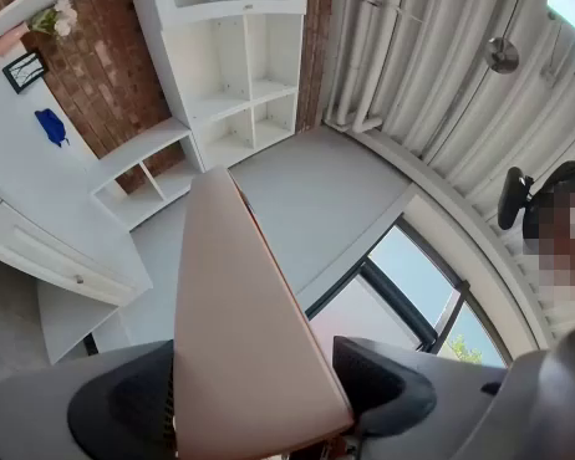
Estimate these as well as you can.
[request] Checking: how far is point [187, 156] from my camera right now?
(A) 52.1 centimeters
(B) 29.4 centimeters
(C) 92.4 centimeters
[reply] C
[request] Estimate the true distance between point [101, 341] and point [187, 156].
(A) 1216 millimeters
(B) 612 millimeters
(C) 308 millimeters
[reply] A
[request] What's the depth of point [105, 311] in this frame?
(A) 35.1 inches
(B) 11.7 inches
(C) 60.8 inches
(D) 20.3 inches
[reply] D
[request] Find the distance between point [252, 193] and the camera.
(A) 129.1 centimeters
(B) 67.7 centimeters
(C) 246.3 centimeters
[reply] A
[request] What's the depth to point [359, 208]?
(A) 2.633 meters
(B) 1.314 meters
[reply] B
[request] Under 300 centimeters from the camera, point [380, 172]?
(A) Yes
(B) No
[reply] A
